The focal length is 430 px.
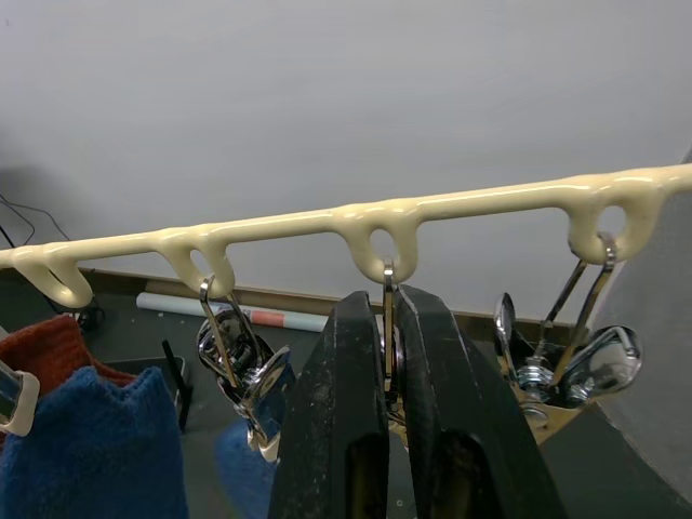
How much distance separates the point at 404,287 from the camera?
0.098 meters

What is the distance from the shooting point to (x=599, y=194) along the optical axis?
9.0 centimetres

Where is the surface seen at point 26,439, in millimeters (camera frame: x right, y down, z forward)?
(-109, 62, 145)

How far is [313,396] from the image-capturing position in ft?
0.216

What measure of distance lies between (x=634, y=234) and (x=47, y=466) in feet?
0.631

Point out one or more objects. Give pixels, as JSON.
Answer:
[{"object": "metal clip", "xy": [387, 325]}]

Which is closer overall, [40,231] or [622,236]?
[622,236]

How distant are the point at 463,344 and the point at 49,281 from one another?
0.121 metres

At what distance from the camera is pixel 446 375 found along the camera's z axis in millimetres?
66

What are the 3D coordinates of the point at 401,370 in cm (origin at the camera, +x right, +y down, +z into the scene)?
(1.1, 2.3, 8.6)

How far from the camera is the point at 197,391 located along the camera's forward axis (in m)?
0.910

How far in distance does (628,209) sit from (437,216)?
0.042 meters

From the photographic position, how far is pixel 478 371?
0.068 meters

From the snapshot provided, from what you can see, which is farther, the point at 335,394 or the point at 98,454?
the point at 98,454

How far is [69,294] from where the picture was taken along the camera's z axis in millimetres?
130

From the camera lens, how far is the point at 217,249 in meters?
0.110

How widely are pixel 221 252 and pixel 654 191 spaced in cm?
10.1

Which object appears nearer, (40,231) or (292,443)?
(292,443)
